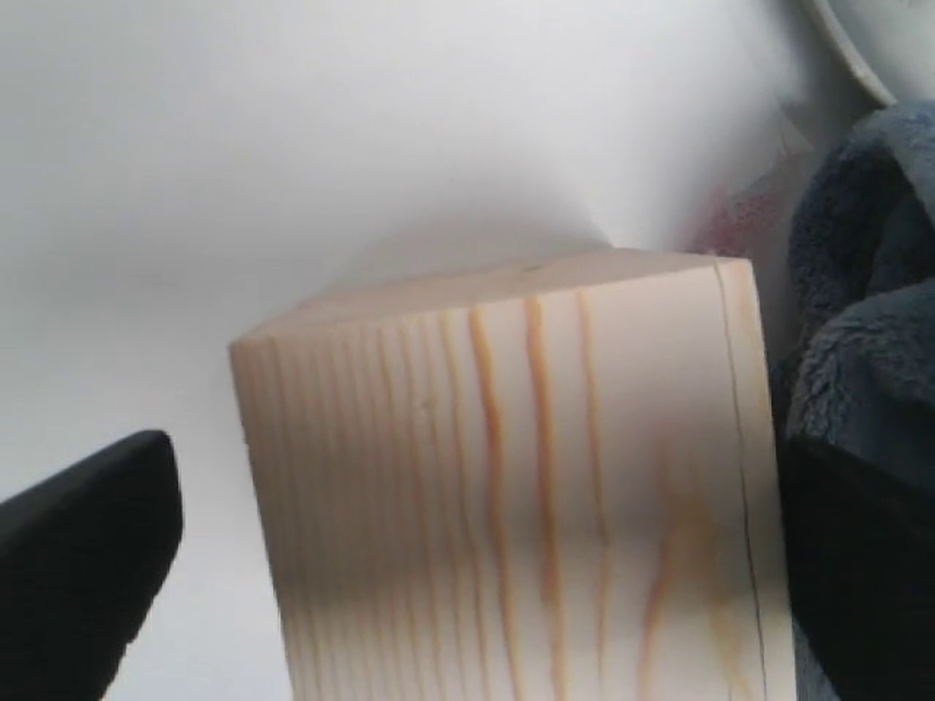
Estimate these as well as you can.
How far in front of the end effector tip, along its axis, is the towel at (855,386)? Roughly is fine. Close to 4 centimetres.
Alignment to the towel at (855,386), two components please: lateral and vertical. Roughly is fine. Shift 8 centimetres to the right and 1 centimetre up.
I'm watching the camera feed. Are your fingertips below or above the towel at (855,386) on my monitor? In the photo, the fingertips are below the towel at (855,386).
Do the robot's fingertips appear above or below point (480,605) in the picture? In the picture, the robot's fingertips are above point (480,605).
